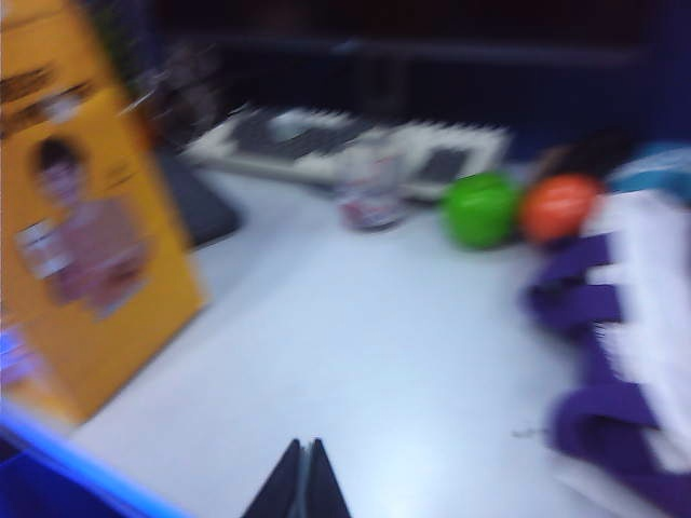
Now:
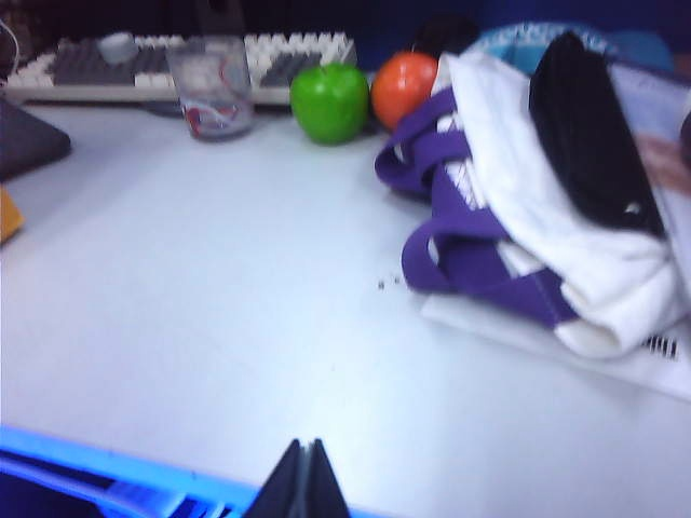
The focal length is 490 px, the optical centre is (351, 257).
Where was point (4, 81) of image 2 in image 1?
[191, 143]
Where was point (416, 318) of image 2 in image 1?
[550, 481]
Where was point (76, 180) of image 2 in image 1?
[248, 258]
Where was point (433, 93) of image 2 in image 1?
[587, 233]
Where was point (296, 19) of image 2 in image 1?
[449, 109]
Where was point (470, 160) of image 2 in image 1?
[623, 323]
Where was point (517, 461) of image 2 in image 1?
out of view
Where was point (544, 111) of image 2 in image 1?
out of view
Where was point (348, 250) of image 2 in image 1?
[486, 384]
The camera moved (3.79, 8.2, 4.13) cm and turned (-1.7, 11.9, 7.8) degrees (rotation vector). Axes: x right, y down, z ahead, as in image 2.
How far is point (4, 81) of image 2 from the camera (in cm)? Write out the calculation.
In image 1: (191, 143)
Lens distortion: small
With the camera's turn undone = (191, 143) rotated by (1.7, -11.9, -7.8) degrees = (50, 148)
Disparity in y = 148 - 81 = 67 px
Pixels from centre = 148 - 257 = -109 px
Depth = (focal length · move down - pixels from centre · move ahead) / disparity = (490 · 8.2 - (-109) · 4.13) / 67 = (4018 - (-450.17)) / 67 = 4468.17 / 67 = 66.7 cm
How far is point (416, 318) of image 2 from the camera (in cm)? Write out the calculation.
In image 1: (550, 481)
Lens distortion: small
With the camera's turn undone = (550, 481) rotated by (1.7, -11.9, -7.8) degrees = (463, 430)
Disparity in y = 430 - 318 = 112 px
Pixels from centre = 430 - 257 = 173 px
Depth = (focal length · move down - pixels from centre · move ahead) / disparity = (490 · 8.2 - 173 · 4.13) / 112 = (4018 - 714.49) / 112 = 3303.51 / 112 = 29.5 cm
